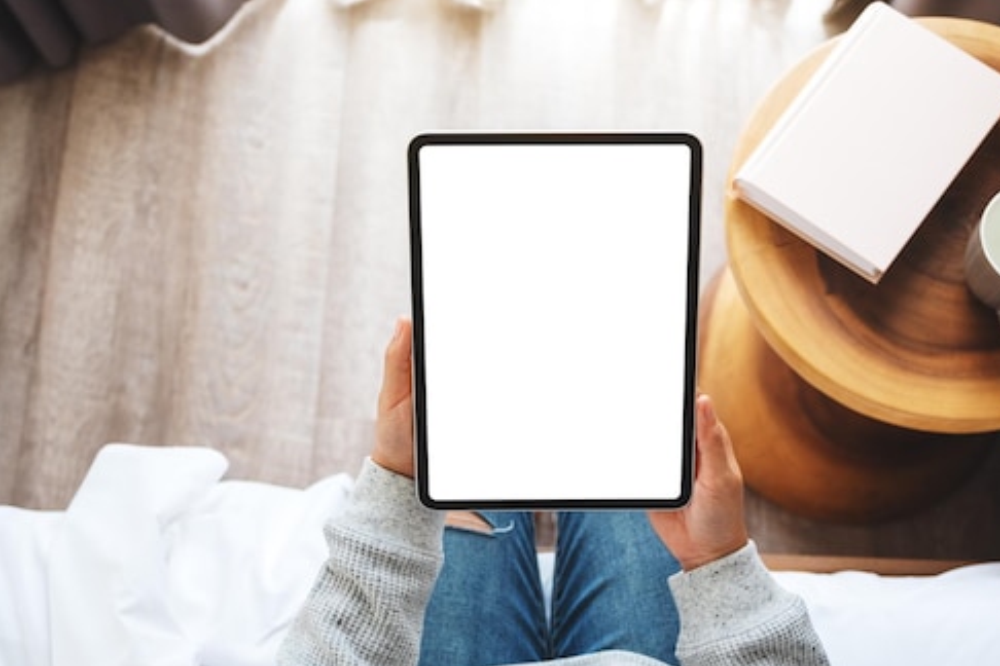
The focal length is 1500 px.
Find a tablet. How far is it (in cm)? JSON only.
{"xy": [554, 319], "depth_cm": 102.5}
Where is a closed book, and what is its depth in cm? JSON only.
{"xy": [873, 140], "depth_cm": 115.9}
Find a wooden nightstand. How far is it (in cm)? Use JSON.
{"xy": [922, 331], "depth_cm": 116.3}
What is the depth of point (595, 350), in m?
1.03
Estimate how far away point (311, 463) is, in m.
1.52
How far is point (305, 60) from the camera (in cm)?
164.9
